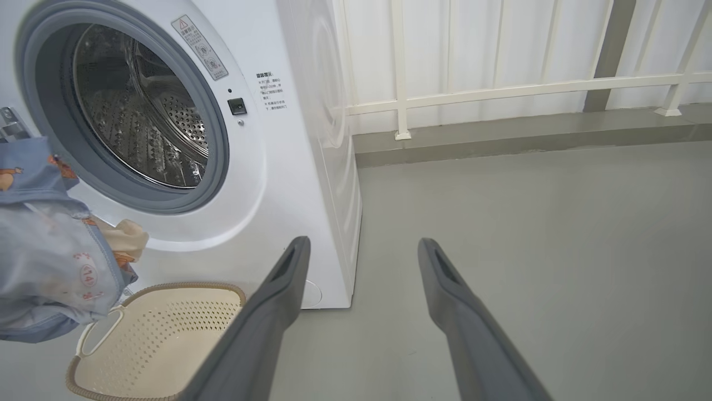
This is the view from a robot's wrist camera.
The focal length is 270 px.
Q1. From where this photo was taken, how far away is pixel (x=198, y=161), in millimetres? Roughly is fine. Digits only.
A1. 590

Q2. What's the z-distance of pixel (x=513, y=144) from the camera, in millimetres? Roughly is fine. Digits only.
A2. 1119

Q3. What's the camera depth reading for pixel (x=334, y=280), in millimetres? Roughly is fine. Digits only.
A3. 520

Q4. From the camera's viewpoint, is pixel (x=544, y=99) closer in than pixel (x=501, y=278)? Reply YES or NO.
A4. NO

